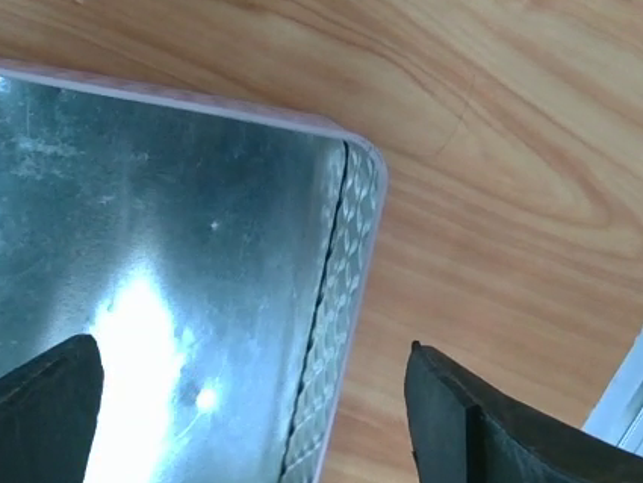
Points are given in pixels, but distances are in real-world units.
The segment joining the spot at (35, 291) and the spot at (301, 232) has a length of 9 centimetres.
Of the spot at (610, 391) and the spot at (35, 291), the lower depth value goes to the spot at (35, 291).
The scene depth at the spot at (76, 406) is 13 centimetres.
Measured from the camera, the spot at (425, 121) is 23 centimetres away.
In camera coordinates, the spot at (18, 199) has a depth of 20 centimetres.
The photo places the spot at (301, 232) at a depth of 23 centimetres.
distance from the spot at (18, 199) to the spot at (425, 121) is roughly 14 centimetres
